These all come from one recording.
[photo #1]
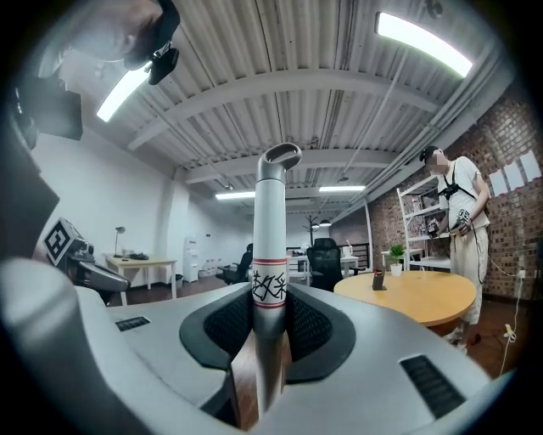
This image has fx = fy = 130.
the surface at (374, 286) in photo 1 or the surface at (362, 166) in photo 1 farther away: the surface at (362, 166) in photo 1
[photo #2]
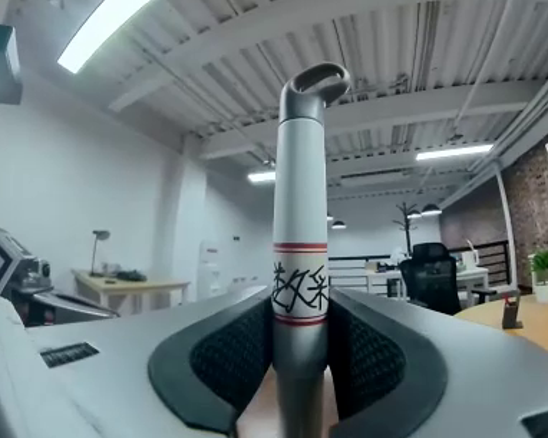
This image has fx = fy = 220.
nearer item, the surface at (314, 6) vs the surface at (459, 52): the surface at (314, 6)
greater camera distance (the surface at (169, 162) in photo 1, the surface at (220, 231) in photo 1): the surface at (220, 231) in photo 1
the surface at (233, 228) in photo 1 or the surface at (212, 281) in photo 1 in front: the surface at (212, 281) in photo 1
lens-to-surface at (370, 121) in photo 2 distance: 3.4 m
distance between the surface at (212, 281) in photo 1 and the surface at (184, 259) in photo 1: 1.5 m
